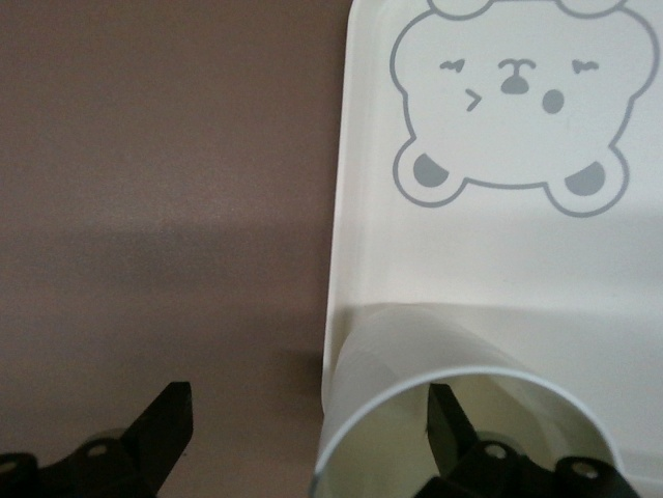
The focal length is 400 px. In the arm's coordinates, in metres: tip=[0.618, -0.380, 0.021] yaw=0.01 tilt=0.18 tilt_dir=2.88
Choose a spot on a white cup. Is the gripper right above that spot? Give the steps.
White cup: at (404, 348)
Going straight down, the gripper lands at: (318, 390)
Offset right in the picture ≈ 0.039 m
Offset up in the picture ≈ 0.028 m
Picture right, in the arm's axes = (cos(yaw), sin(yaw)) = (cos(0.01), sin(0.01)) = (1.000, 0.010)
Picture up, in the arm's axes = (-sin(yaw), cos(yaw)) = (-0.010, 1.000)
Move = offset right × picture right + offset up × picture up = 0.039 × (1.000, 0.010) + 0.028 × (-0.010, 1.000) = (0.039, 0.028) m
New position = tip + move = (0.618, -0.380) + (0.039, 0.028) = (0.657, -0.352) m
Distance to move = √(0.039² + 0.028²) = 0.048 m
Lined up (within 0.02 m)? 0.048 ≥ 0.02, so no
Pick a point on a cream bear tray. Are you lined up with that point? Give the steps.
Cream bear tray: at (500, 197)
Going straight down, the gripper lands at: (318, 390)
Offset right in the picture ≈ 0.080 m
Offset up in the picture ≈ 0.084 m
Picture right, in the arm's axes = (cos(yaw), sin(yaw)) = (cos(0.01), sin(0.01)) = (1.000, 0.010)
Picture up, in the arm's axes = (-sin(yaw), cos(yaw)) = (-0.010, 1.000)
Move = offset right × picture right + offset up × picture up = 0.080 × (1.000, 0.010) + 0.084 × (-0.010, 1.000) = (0.079, 0.085) m
New position = tip + move = (0.618, -0.380) + (0.079, 0.085) = (0.697, -0.295) m
Distance to move = √(0.079² + 0.085²) = 0.116 m
Lined up (within 0.02 m)? 0.116 ≥ 0.02, so no
